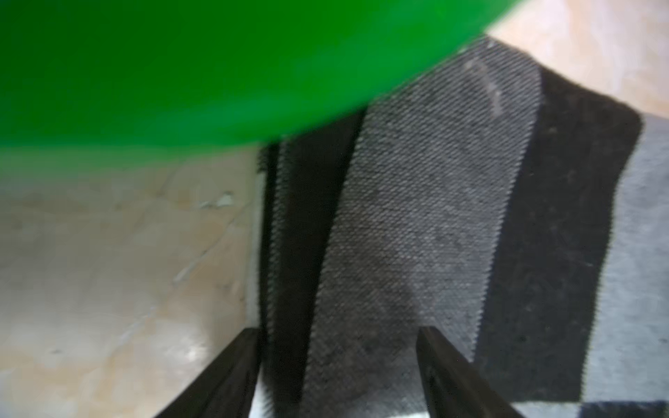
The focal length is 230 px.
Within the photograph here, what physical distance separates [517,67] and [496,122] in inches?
1.05

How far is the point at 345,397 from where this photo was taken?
0.314 feet

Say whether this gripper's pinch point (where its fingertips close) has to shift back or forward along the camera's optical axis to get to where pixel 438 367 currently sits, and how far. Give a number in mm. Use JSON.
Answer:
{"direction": "back", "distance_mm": 18}

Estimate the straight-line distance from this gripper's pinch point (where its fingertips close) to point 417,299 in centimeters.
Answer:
3.8

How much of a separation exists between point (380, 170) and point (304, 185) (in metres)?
0.031

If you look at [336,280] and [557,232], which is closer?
[336,280]

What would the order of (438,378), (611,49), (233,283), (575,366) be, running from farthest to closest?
(611,49) → (575,366) → (233,283) → (438,378)

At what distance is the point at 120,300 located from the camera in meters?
0.090

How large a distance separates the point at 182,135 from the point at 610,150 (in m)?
0.207

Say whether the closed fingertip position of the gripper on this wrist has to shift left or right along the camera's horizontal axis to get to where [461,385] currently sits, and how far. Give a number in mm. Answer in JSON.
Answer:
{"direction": "right", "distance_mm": 34}

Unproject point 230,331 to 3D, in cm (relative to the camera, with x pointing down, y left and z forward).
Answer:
(5.0, 4.5, 10.0)

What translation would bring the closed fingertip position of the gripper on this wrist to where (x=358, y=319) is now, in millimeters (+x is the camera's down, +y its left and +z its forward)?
(-6, -9, 2)

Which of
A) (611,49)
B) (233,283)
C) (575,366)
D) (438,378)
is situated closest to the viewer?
(438,378)

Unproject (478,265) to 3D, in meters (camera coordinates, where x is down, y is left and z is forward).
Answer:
(0.025, -0.065, 0.108)

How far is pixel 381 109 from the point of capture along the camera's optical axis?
94 mm

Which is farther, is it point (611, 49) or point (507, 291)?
point (611, 49)

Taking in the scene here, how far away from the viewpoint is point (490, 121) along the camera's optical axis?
0.336ft

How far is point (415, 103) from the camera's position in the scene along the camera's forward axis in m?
0.096

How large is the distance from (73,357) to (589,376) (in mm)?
238

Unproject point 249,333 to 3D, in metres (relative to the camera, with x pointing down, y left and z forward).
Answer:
(0.046, 0.034, 0.090)

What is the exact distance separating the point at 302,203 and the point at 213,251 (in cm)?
4.3

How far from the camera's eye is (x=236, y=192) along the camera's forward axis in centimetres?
10.0

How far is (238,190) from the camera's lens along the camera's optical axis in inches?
3.96

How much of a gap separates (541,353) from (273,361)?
0.131 metres

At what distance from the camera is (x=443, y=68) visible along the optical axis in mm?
97

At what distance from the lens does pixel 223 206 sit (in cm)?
9.9

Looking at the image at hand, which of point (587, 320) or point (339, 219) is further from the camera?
point (587, 320)
